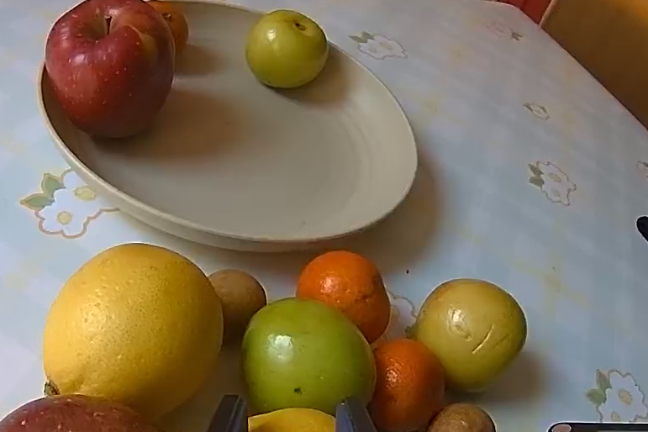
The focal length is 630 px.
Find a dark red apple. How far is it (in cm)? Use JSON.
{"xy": [111, 50], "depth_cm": 25.2}
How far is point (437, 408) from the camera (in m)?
0.23
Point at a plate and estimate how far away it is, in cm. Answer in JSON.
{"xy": [241, 164], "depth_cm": 31.3}
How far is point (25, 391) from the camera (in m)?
0.21
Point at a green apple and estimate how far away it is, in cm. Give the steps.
Location: (288, 46)
Edges: (249, 32), (322, 68)
Size in the image = √((322 − 249)² + (68 − 32)²) = 81 px
Actual size ≈ 4.6 cm
Depth = focal length × actual size / size in the image = 630 × 4.6 / 81 = 35.8 cm
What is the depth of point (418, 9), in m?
0.54
